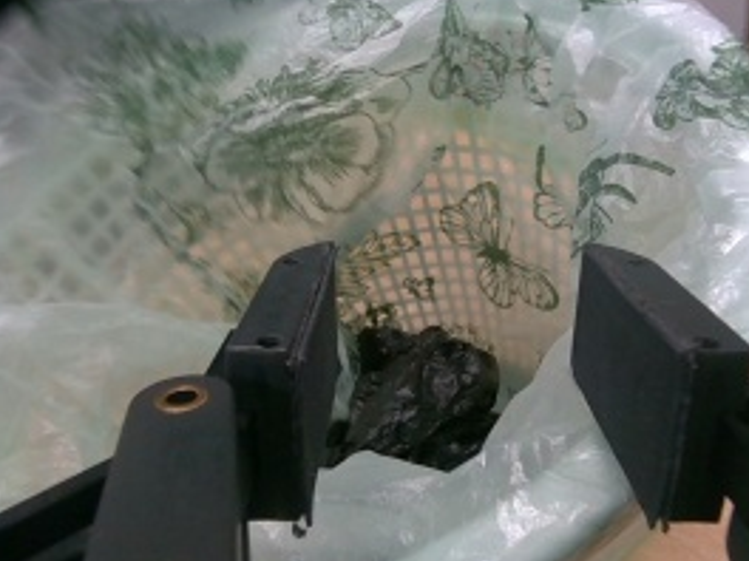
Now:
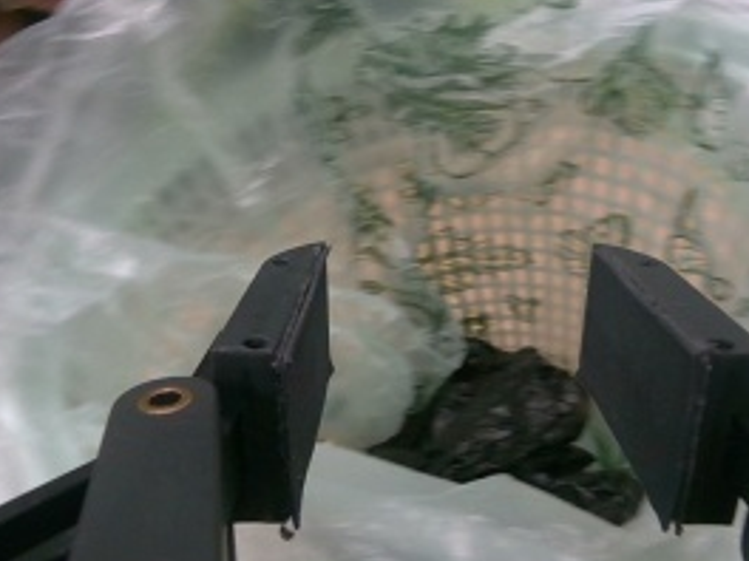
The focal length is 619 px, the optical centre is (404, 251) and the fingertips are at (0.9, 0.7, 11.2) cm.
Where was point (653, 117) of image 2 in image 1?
[494, 85]
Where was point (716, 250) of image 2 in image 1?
[568, 200]
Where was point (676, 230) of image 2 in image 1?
[537, 188]
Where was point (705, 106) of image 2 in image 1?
[533, 65]
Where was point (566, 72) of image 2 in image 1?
[398, 64]
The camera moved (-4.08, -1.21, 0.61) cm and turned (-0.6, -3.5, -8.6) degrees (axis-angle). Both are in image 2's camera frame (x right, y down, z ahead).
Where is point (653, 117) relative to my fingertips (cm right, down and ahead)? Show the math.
Match in image 1: (494, 85)
Lens distortion: small
Corrected for the turn = (494, 85) rotated by (0.6, 3.5, 8.6) degrees = (558, 94)
Disparity in x = 558 - 653 = -95 px
Pixels from centre = 558 - 404 = 154 px
Depth = (focal length · move right - pixels from centre · move ahead) / disparity = (619 · (-4.08) - 154 · 0.61) / (-95) = (-2525.52 - 93.94) / (-95) = -2619.46 / (-95) = 27.6 cm
Right of the camera = (x - centre x) · depth / focal length = (653 - 404) · 27.6 / 619 = 11.1 cm
Down from the camera = (y - centre y) · depth / focal length = (117 - 251) · 27.6 / 619 = -6.0 cm
Offset = (right, down, depth) - fingertips = (11.1, -6.0, 27.6) - (0.9, 0.7, 11.2) = (10.2, -6.7, 16.4) cm
If I closed now, would that point be between the fingertips? no
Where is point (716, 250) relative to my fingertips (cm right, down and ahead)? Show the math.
Match in image 1: (568, 200)
Lens distortion: small
Corrected for the turn = (568, 200) rotated by (0.6, 3.5, 8.6) degrees = (616, 221)
Disparity in x = 616 - 716 = -100 px
Pixels from centre = 616 - 404 = 212 px
Depth = (focal length · move right - pixels from centre · move ahead) / disparity = (619 · (-4.08) - 212 · 0.61) / (-100) = (-2525.52 - 129.32) / (-100) = -2654.84 / (-100) = 26.5 cm
Right of the camera = (x - centre x) · depth / focal length = (716 - 404) · 26.5 / 619 = 13.4 cm
Down from the camera = (y - centre y) · depth / focal length = (250 - 251) · 26.5 / 619 = 0.0 cm
Offset = (right, down, depth) - fingertips = (13.4, 0.0, 26.5) - (0.9, 0.7, 11.2) = (12.5, -0.7, 15.3) cm
If I closed now, would that point be between the fingertips? no
